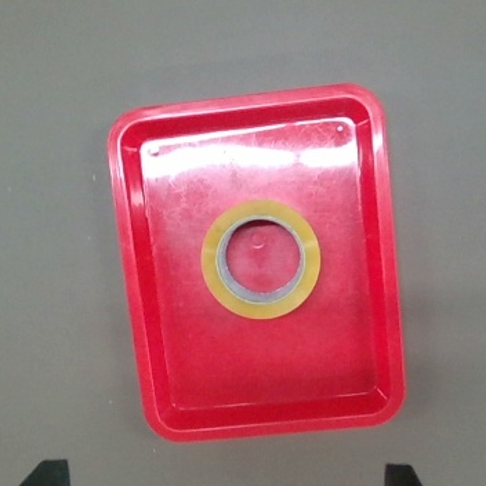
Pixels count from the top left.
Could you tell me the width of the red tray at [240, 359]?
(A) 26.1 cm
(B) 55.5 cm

A

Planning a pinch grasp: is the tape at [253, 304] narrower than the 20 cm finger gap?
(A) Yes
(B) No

A

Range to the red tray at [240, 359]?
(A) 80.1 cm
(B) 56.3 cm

B

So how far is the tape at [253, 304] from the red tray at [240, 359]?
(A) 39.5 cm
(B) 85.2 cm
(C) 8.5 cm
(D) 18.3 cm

C

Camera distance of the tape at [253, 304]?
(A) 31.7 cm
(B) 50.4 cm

B

